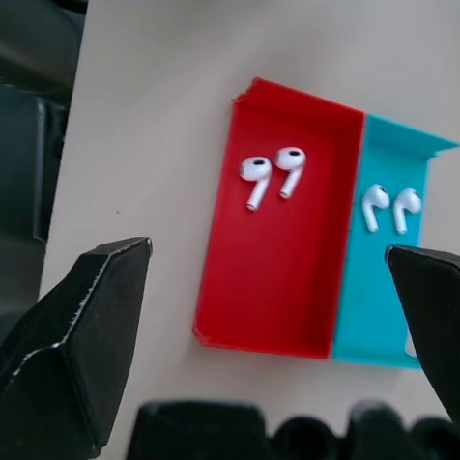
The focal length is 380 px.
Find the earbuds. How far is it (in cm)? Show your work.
Pixel: (256, 170)
Edges: (255, 157), (255, 209)
Apparent span = 209 - 157 = 52 px
Real span ≈ 3.1 cm
Depth = focal length · real span / apparent span = 380 · 3.1 / 52 = 22.7 cm
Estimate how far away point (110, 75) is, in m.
0.222
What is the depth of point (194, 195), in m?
0.229
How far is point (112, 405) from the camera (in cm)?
7.2
